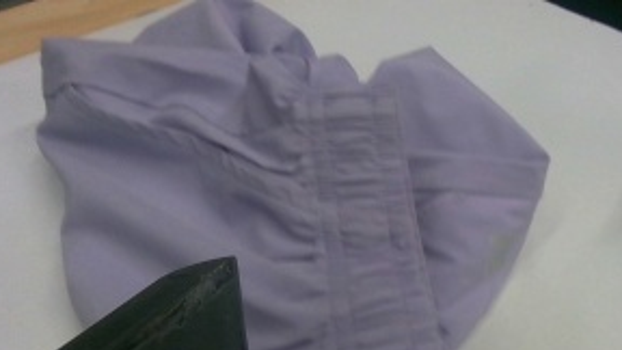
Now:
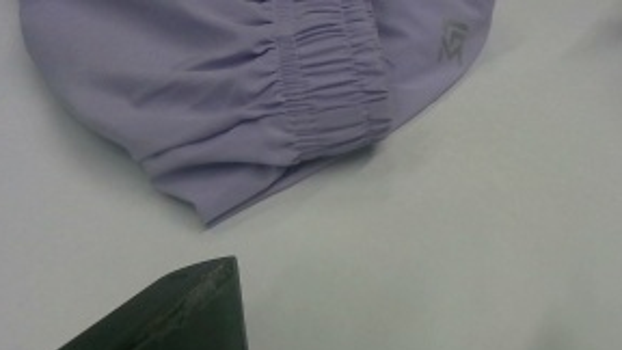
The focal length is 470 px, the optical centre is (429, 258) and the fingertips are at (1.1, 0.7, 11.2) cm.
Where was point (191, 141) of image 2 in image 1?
out of view
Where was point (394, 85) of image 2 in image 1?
[441, 313]
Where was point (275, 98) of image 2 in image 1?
out of view
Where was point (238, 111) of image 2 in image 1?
out of view
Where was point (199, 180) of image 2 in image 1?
out of view
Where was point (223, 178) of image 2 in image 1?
out of view
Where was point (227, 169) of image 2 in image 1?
out of view
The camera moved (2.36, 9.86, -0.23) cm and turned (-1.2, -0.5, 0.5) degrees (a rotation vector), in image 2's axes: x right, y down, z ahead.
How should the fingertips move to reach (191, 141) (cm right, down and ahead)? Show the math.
Match in image 1: out of view, so can't triangulate
Depth by eye ≈ 15.4 cm
Right of the camera = (x - centre x) × depth / focal length = (191 - 429) × 15.4 / 470 = -7.8 cm
Down from the camera = (y - centre y) × depth / focal length = (141 - 258) × 15.4 / 470 = -3.8 cm
Offset = (right, down, depth) - fingertips = (-7.8, -3.8, 15.4) - (1.1, 0.7, 11.2) = (-8.9, -4.5, 4.2) cm
Between the fingers? no
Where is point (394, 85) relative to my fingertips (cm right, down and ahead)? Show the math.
Match in image 1: (441, 313)
Lens distortion: small
Without the rotation = (441, 313) rotated by (1.2, 0.5, -0.5) degrees = (446, 303)
Shift in y = 303 - 85 = 218 px
Pixels from centre = 303 - 258 = 45 px
Depth = (focal length × move down - pixels from centre × move ahead) / shift = (470 × 9.86 - 45 × (-0.23)) / 218 = (4634.2 - (-10.35)) / 218 = 4644.55 / 218 = 21.3 cm
Right of the camera = (x - centre x) × depth / focal length = (394 - 429) × 21.3 / 470 = -1.6 cm
Down from the camera = (y - centre y) × depth / focal length = (85 - 258) × 21.3 / 470 = -7.8 cm
Offset = (right, down, depth) - fingertips = (-1.6, -7.8, 21.3) - (1.1, 0.7, 11.2) = (-2.7, -8.5, 10.1) cm
Between the fingers? no
